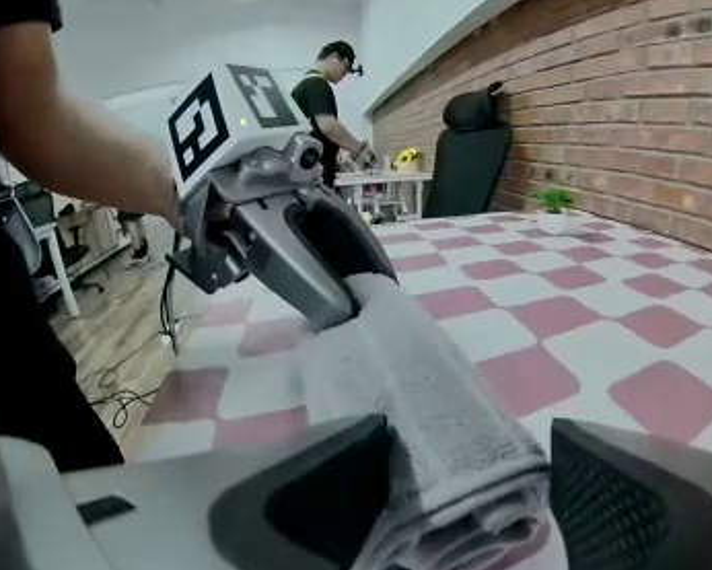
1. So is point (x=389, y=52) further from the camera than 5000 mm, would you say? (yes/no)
No
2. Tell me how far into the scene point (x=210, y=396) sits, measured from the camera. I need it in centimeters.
24.9
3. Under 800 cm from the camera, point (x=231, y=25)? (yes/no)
Yes
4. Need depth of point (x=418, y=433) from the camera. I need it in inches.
4.1
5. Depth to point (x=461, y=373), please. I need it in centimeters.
10.7
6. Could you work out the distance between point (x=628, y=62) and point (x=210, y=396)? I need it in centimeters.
91.3
